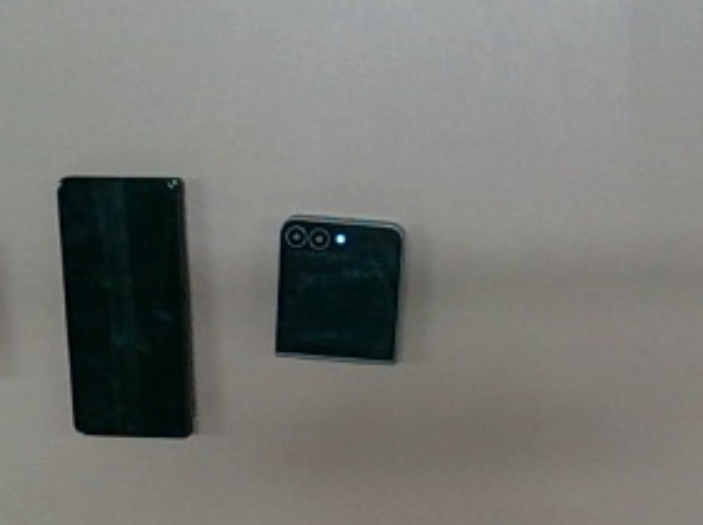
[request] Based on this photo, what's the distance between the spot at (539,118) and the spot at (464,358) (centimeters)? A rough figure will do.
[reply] 15 cm.
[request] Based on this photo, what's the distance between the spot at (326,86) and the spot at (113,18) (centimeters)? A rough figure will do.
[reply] 12 cm.
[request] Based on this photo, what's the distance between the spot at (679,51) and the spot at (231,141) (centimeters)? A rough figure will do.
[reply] 26 cm.
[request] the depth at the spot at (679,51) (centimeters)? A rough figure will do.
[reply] 53 cm.
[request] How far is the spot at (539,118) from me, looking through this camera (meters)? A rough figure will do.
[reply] 0.55 m.
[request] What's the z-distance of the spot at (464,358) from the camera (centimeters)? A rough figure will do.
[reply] 58 cm.
